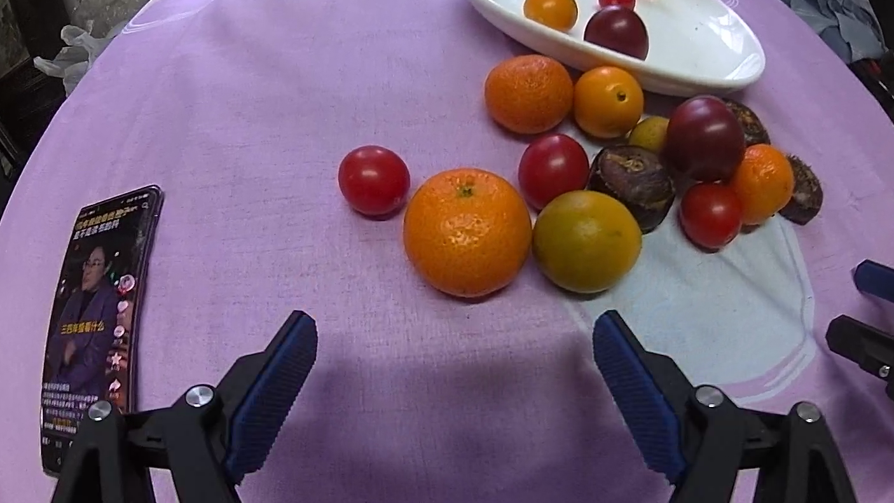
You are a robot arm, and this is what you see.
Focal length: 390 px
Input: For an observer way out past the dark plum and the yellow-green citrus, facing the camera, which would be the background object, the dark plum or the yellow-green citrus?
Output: The yellow-green citrus.
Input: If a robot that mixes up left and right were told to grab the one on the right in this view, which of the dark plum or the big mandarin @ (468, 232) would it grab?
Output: The big mandarin.
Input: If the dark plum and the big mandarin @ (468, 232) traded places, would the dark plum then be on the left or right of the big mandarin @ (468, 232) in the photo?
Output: Left.
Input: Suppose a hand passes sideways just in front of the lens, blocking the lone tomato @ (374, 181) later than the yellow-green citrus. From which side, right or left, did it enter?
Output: Right.
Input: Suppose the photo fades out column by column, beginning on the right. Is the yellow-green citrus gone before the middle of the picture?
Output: Yes.
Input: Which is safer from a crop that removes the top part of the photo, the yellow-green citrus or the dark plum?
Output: The yellow-green citrus.
